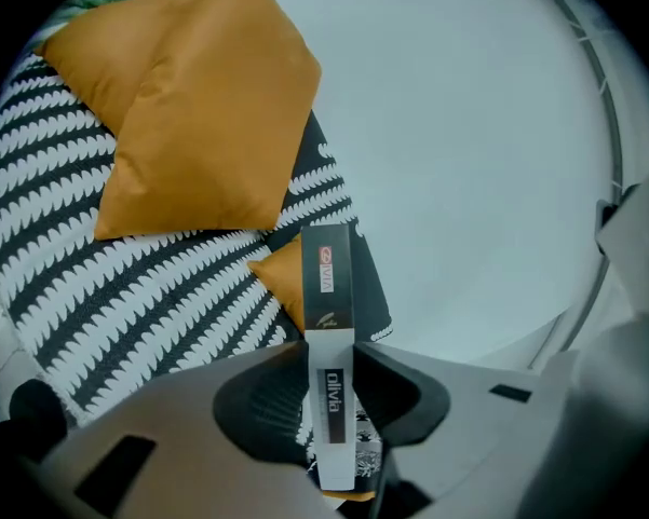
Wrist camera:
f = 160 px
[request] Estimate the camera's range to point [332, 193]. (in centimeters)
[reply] Estimated at 46.2 cm.
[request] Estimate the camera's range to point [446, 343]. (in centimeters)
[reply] Estimated at 74.5 cm.
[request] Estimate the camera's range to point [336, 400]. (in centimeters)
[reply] Estimated at 10.3 cm.
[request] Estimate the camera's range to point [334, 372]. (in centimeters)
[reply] Estimated at 10.3 cm.
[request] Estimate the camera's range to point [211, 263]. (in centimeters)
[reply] Estimated at 28.7 cm.
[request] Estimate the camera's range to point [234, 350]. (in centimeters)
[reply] Estimated at 25.7 cm.
